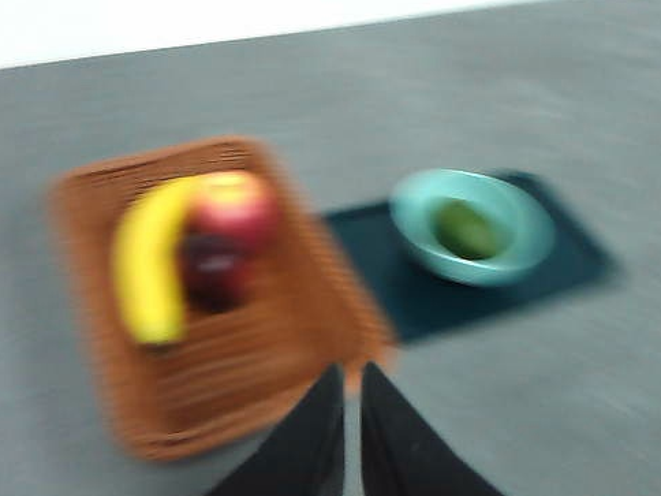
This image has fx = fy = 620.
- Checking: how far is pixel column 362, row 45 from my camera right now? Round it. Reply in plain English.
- I'd say 0.85 m.
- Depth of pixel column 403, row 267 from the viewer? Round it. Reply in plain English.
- Approximately 0.58 m.
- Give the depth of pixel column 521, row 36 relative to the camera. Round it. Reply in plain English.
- Pixel column 521, row 36 sits about 0.89 m away.
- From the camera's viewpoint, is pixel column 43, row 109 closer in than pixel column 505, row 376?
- no
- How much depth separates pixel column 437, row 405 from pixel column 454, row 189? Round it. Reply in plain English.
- Looks like 0.11 m.
